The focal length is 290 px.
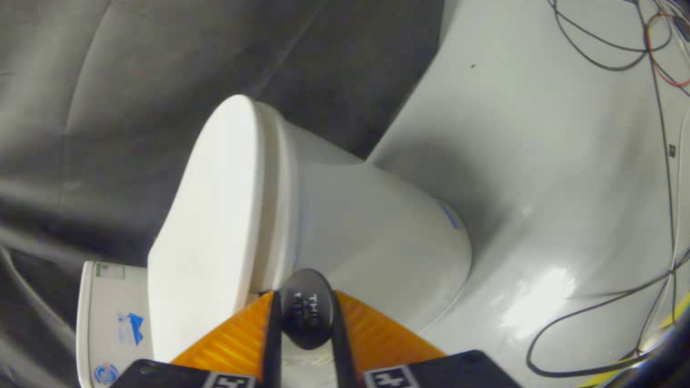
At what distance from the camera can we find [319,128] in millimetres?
547

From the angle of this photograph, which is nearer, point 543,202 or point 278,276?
point 278,276

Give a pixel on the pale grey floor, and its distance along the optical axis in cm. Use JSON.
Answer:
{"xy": [534, 135], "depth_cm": 29.6}

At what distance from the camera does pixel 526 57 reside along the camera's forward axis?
0.997ft

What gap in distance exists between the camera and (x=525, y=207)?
0.292 meters

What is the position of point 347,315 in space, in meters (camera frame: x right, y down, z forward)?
(0.003, 0.062, 0.120)

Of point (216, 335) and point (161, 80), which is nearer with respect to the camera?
point (216, 335)

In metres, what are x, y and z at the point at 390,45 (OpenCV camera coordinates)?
(0.092, -0.306, 0.464)

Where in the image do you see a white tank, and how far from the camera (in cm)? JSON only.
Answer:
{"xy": [108, 335], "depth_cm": 26.8}

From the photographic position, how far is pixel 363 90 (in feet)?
1.705

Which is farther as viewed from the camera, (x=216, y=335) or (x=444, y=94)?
(x=444, y=94)

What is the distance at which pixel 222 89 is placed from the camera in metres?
0.435

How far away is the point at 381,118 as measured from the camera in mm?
570

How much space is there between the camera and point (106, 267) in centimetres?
37.5

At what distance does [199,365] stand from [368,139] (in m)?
0.571

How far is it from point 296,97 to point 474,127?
31.0 centimetres

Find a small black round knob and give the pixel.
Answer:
(308, 307)

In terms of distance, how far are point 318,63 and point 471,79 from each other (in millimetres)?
259

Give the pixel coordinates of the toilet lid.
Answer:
[222,217]

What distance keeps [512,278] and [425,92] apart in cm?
36.0

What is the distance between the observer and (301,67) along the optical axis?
451mm
